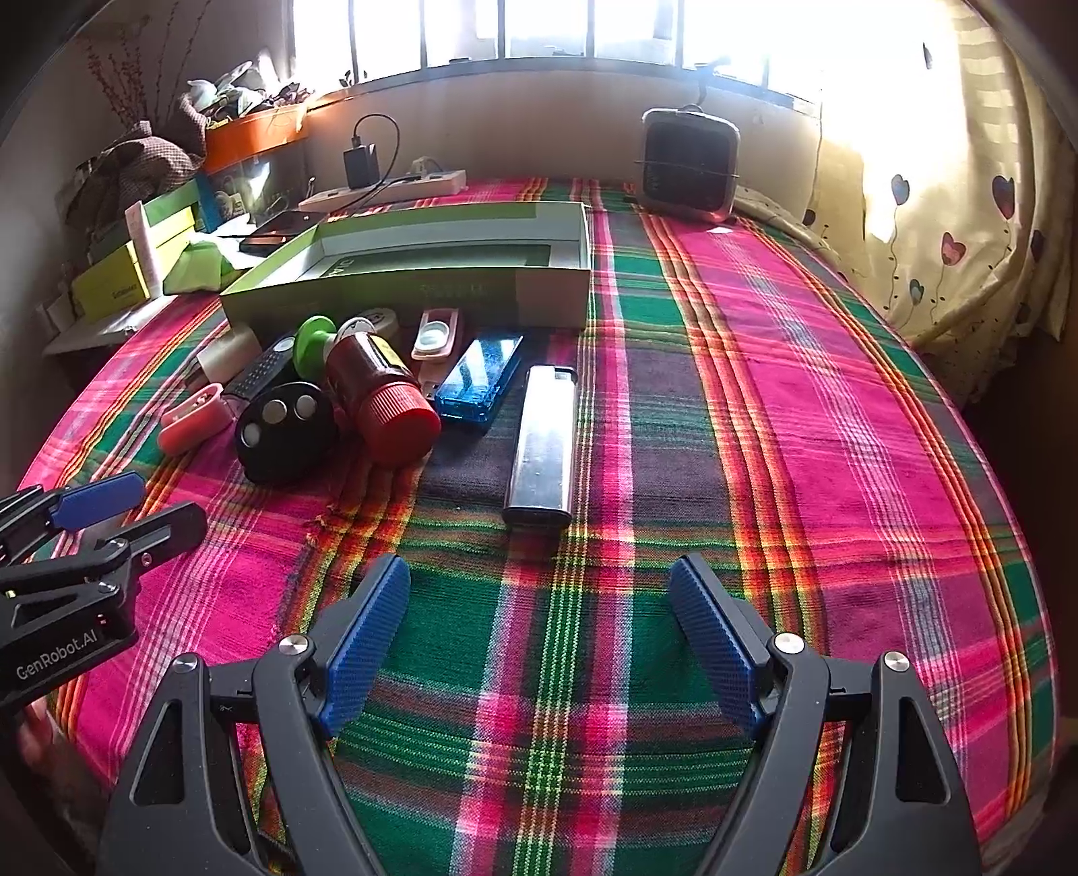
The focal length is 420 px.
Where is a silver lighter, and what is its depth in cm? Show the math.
Position in the image: (540, 482)
Opposite edges: (517, 445), (574, 448)
Span in pixels = √((574 − 517)² + (448 − 445)²) = 57 px
Actual span ≈ 2.0 cm
Depth = focal length × actual span / span in pixels = 420 × 2.0 / 57 = 14.7 cm
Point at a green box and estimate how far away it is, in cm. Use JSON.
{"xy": [496, 269], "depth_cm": 19.3}
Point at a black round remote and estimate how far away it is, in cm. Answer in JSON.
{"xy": [286, 430], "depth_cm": 14.1}
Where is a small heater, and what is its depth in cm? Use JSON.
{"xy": [686, 178], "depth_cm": 36.3}
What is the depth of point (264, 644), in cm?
10.1
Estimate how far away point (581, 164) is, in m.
0.54
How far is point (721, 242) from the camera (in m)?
0.35
